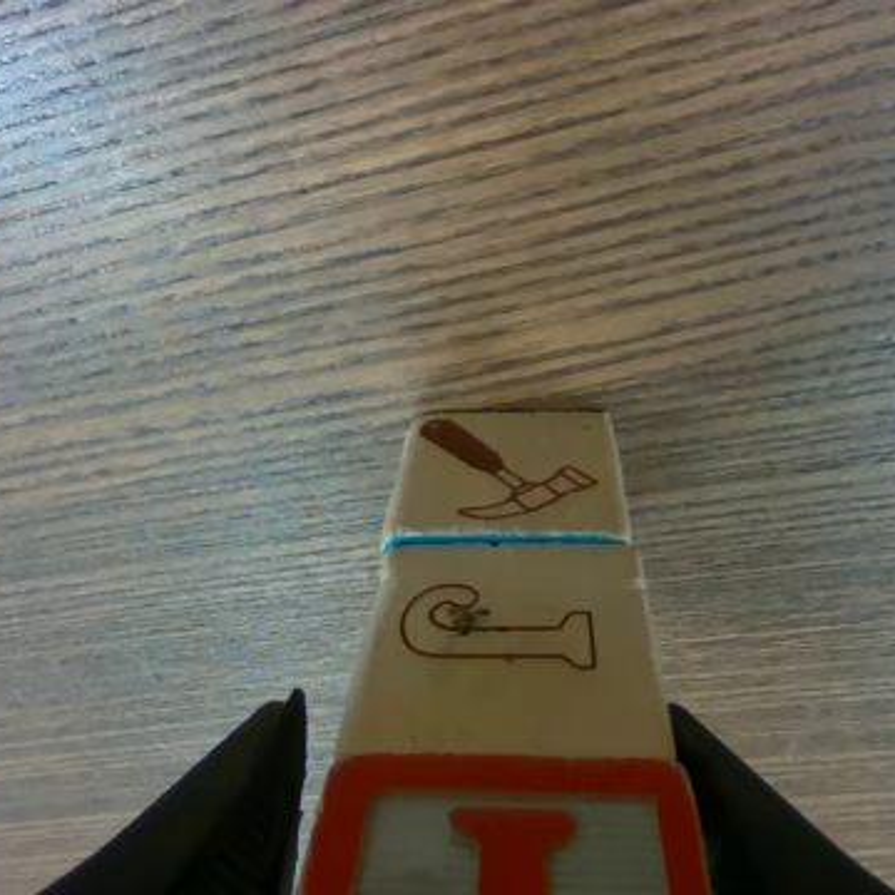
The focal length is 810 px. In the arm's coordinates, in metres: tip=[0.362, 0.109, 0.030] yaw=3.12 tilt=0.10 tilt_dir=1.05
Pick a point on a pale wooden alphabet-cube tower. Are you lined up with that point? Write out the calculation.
Pale wooden alphabet-cube tower: pixel (520, 473)
Where the gripper would land: (487, 533)
Gap right in the image ≈ 0.006 m
Gap up in the image ≈ 0.021 m
Image right, in the arm's axes = (cos(yaw), sin(yaw)) = (cos(3.12), sin(3.12)) = (-1.000, 0.022)
Image up, in the arm's axes = (-sin(yaw), cos(yaw)) = (-0.022, -1.000)
Move = gap right × image right + gap up × image up = 0.006 × (-1.000, 0.022) + 0.021 × (-0.022, -1.000) = (-0.006, -0.021) m
Goal = tip + move = (0.362, 0.109) + (-0.006, -0.021) = (0.356, 0.088) m
Length of the move = √((-0.006)² + (-0.021)²) = 0.022 m
Lined up (within 0.02 m)? 0.022 ≥ 0.02, so no
